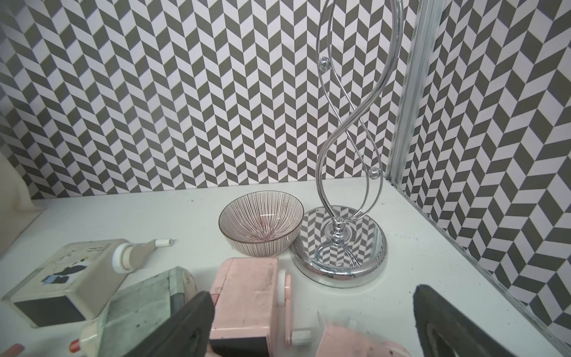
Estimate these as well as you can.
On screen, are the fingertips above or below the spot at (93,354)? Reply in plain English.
In the image, the fingertips are above the spot at (93,354).
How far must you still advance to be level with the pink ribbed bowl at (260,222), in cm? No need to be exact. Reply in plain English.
Moving straight along its axis, the tool tip reaches the level of the pink ribbed bowl at (260,222) after 24cm.
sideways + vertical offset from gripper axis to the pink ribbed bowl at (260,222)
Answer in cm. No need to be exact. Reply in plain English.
Aligning the claw with the pink ribbed bowl at (260,222) in the gripper's frame takes 5cm left and 14cm down.
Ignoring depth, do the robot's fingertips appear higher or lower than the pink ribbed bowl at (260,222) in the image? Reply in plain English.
The robot's fingertips are lower in the image.
